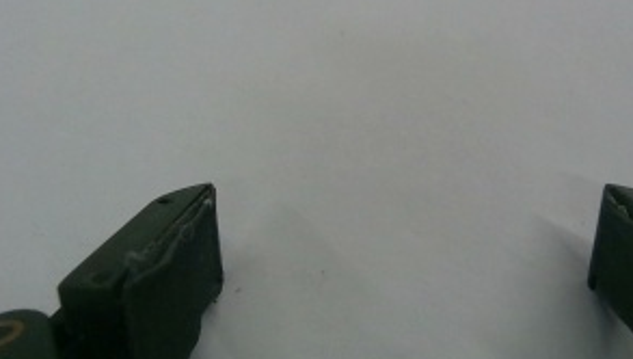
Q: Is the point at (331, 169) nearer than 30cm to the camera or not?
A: yes
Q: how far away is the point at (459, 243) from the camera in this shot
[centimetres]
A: approx. 10.6cm
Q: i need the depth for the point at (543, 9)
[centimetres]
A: approx. 13.8cm
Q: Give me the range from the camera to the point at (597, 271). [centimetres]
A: approx. 9.1cm
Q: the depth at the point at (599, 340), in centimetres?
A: approx. 9.3cm
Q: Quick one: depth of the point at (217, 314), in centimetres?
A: approx. 10.4cm
